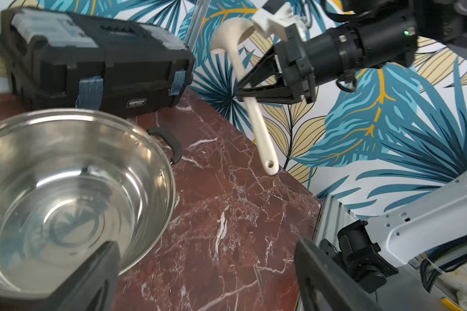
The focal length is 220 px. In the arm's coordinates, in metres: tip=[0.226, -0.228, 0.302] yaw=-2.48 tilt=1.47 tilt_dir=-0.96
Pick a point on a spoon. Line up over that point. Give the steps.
Spoon: pixel (257, 121)
Where the gripper would land: below the picture
Gap right in the picture: about 0.087 m
Gap up in the picture: about 0.191 m
Picture right, in the arm's axes = (cos(yaw), sin(yaw)) = (cos(-2.48), sin(-2.48)) = (-0.789, -0.614)
Picture up, in the arm's axes = (-sin(yaw), cos(yaw)) = (0.614, -0.789)
Move = gap right * picture right + gap up * picture up = 0.087 * (-0.789, -0.614) + 0.191 * (0.614, -0.789) = (0.049, -0.204) m
New position = tip + move = (0.226, -0.228) + (0.049, -0.204) = (0.275, -0.432) m
Distance to move = sqrt(0.049^2 + (-0.204)^2) = 0.210 m
Lined up before moving (within 0.02 m)? 0.210 >= 0.02, so no
